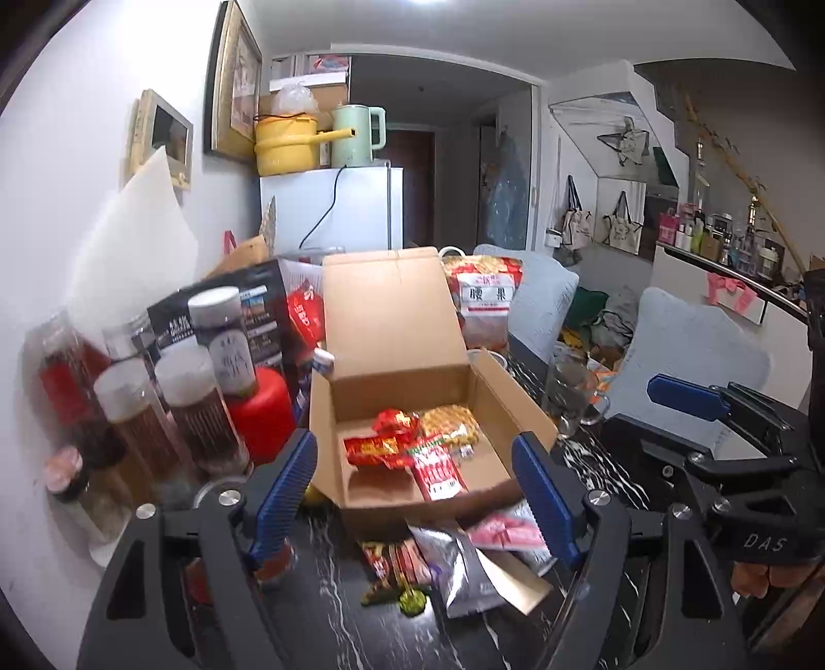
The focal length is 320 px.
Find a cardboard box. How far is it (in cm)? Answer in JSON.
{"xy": [393, 333], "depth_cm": 52.5}
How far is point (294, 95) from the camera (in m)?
0.71
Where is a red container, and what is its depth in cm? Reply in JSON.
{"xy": [264, 422], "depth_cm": 32.8}
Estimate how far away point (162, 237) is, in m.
0.38
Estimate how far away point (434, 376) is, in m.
0.52
